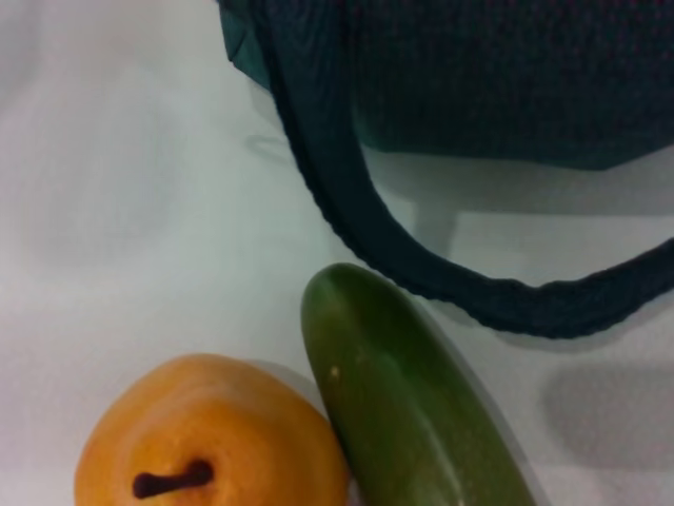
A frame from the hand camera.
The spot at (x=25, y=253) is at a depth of 25.7 centimetres.
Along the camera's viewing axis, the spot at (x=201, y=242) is 25.7 centimetres out.
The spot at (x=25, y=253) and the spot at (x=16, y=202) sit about 2.4 centimetres from each other.
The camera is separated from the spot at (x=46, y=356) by 24.0 centimetres.
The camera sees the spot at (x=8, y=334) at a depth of 24.4 centimetres.
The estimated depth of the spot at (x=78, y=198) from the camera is 26.6 centimetres.
